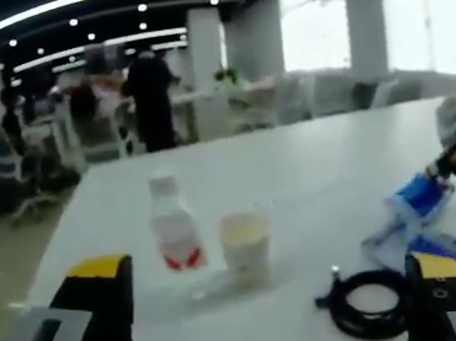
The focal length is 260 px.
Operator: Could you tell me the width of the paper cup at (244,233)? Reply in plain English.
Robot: The width across the paper cup at (244,233) works out to 2.2 in.
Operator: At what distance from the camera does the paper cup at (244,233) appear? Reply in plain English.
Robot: The depth of the paper cup at (244,233) is 12.5 in.
